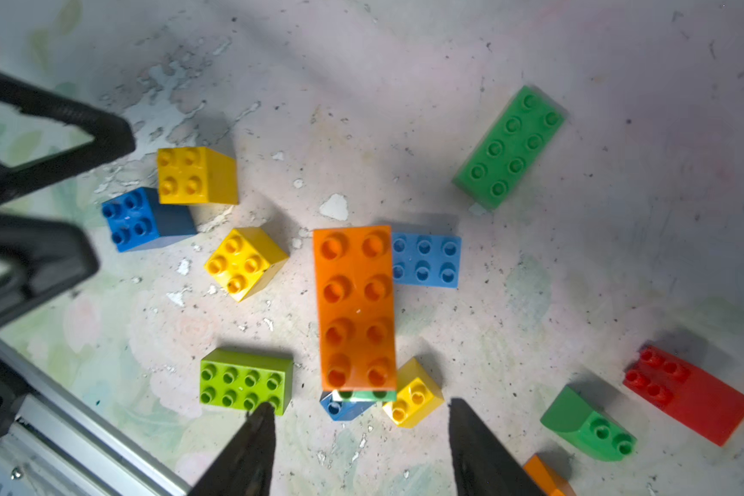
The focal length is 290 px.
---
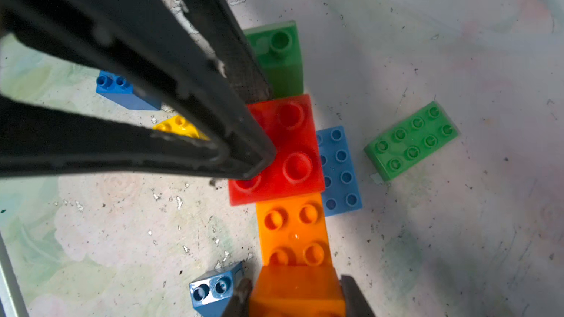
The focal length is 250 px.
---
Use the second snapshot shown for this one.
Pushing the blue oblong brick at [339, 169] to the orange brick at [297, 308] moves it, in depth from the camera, closer
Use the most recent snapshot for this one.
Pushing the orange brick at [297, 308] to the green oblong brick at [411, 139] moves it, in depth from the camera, farther
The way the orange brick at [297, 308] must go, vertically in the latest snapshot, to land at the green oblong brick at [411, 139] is up.
